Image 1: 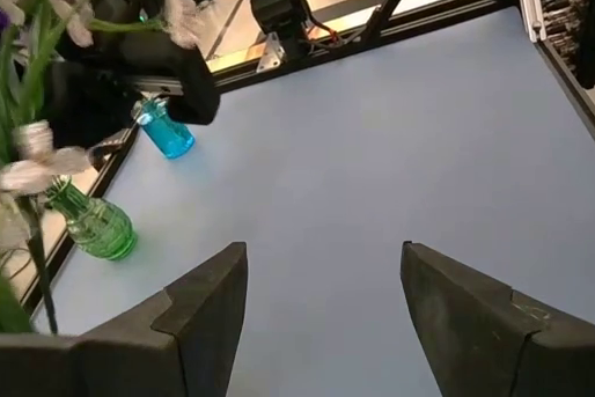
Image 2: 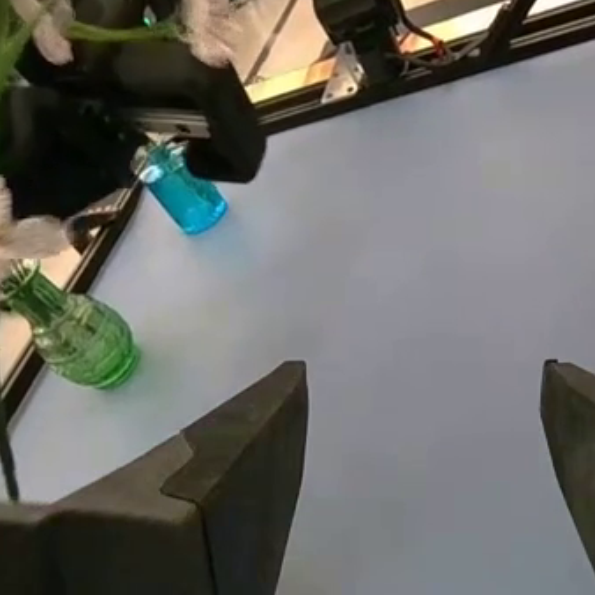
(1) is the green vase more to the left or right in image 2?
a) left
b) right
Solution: a)
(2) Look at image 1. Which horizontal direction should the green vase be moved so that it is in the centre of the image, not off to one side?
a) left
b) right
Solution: b)
